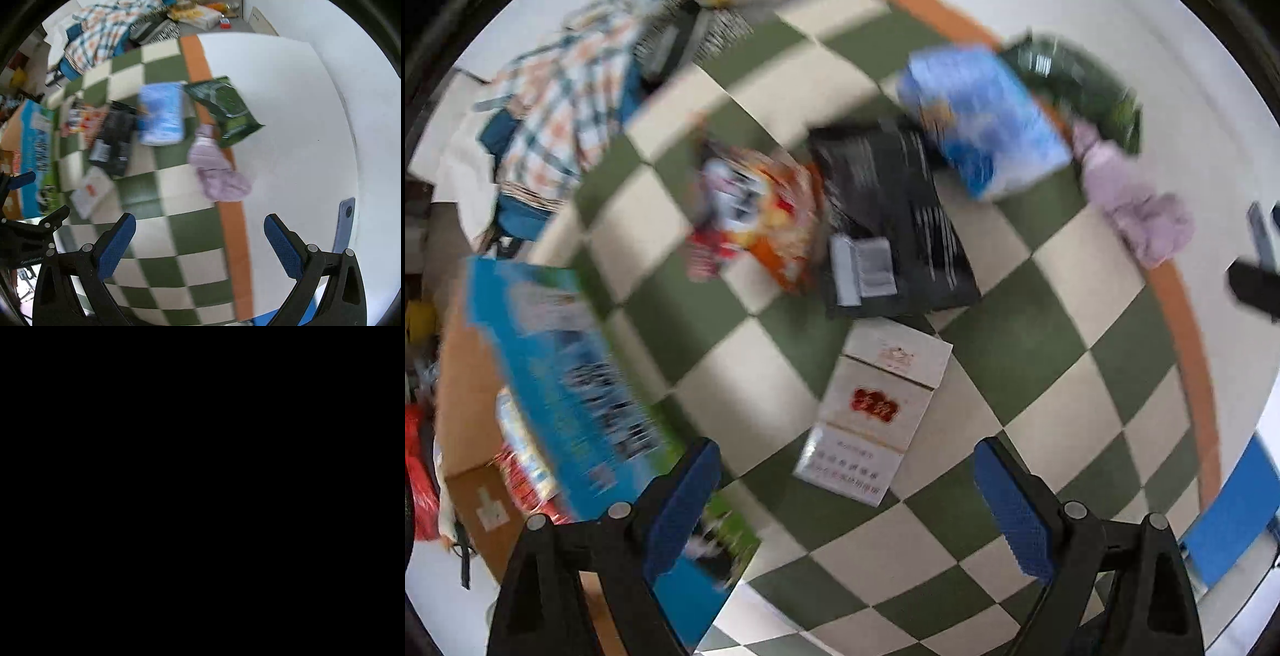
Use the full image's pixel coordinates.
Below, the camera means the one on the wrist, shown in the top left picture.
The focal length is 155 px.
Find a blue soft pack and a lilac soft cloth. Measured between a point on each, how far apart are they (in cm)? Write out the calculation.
Blue soft pack: pixel (162, 116), depth ≈ 21.0 cm
Lilac soft cloth: pixel (218, 173), depth ≈ 22.2 cm
Difference in the image plane ≈ 11.5 cm
Depth difference = 22.2 − 21.0 = 1.2 cm
Distance = √(difference in the image plane² + depth difference²) = √(11.5² + 1.2²) = 11.6 cm
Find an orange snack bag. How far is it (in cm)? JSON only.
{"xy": [83, 120], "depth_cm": 20.3}
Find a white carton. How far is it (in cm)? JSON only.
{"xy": [91, 190], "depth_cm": 24.5}
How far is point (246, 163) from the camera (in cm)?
24.5
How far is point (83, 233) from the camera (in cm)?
24.3
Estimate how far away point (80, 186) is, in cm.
24.6
